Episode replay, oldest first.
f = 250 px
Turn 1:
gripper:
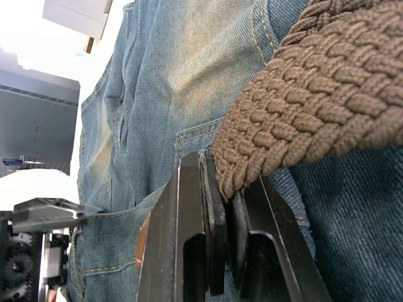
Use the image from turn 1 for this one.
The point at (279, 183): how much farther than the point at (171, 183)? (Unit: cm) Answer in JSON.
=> {"value_cm": 2.1}
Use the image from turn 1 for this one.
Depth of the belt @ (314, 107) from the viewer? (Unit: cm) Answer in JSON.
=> {"value_cm": 5.5}
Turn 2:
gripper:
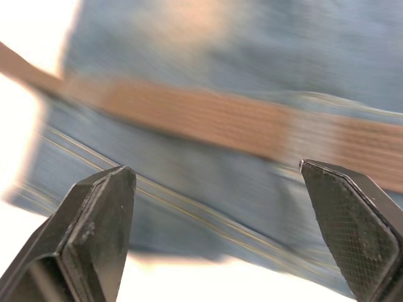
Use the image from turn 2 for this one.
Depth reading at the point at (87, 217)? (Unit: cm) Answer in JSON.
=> {"value_cm": 6.2}
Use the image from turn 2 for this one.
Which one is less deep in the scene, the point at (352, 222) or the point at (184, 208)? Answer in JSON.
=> {"value": "point at (352, 222)"}
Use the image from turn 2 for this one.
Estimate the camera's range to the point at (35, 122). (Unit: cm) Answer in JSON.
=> {"value_cm": 22.8}
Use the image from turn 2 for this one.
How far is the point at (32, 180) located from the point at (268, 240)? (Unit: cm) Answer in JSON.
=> {"value_cm": 19.2}
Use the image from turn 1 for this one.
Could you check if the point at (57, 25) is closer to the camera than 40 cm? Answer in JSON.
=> {"value": false}
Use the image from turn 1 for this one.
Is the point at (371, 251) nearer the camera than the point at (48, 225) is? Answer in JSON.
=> {"value": true}
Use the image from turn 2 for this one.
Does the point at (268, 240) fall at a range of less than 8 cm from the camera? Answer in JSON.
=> {"value": false}
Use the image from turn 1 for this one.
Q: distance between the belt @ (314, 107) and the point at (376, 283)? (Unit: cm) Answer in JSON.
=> {"value_cm": 5.8}
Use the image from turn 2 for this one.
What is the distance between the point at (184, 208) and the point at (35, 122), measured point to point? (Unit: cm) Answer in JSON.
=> {"value_cm": 16.7}
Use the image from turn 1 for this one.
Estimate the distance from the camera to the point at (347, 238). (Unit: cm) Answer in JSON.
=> {"value_cm": 7.9}
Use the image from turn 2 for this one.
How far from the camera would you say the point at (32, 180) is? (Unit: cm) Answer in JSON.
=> {"value_cm": 20.5}
